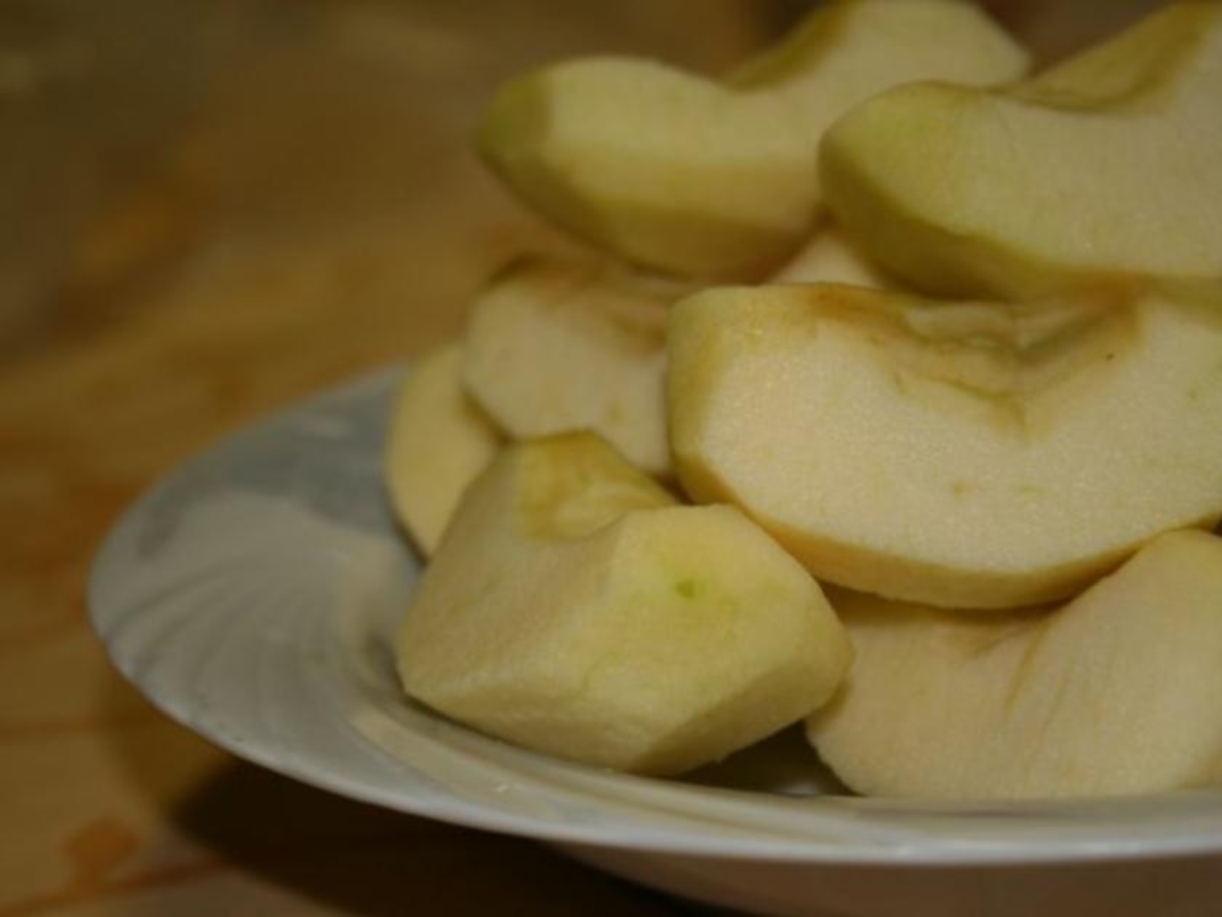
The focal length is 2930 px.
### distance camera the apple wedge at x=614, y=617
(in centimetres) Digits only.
31.3

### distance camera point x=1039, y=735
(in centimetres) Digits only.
31.7

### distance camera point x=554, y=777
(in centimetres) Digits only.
31.0

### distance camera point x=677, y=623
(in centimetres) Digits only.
31.4

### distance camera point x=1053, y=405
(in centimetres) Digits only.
33.1

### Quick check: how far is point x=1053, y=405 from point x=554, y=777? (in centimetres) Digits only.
7.2

